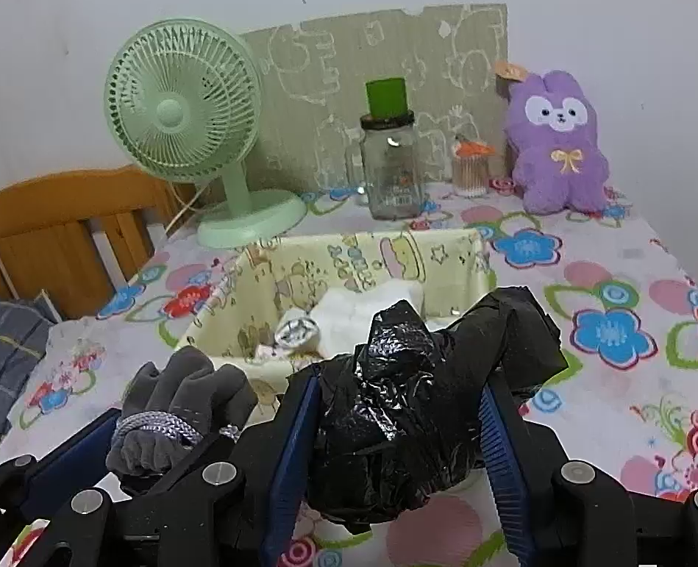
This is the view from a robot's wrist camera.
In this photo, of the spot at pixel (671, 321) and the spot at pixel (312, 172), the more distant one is the spot at pixel (312, 172).
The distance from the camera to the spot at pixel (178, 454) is 12.9 centimetres.
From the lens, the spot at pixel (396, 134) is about 55.1 centimetres away.
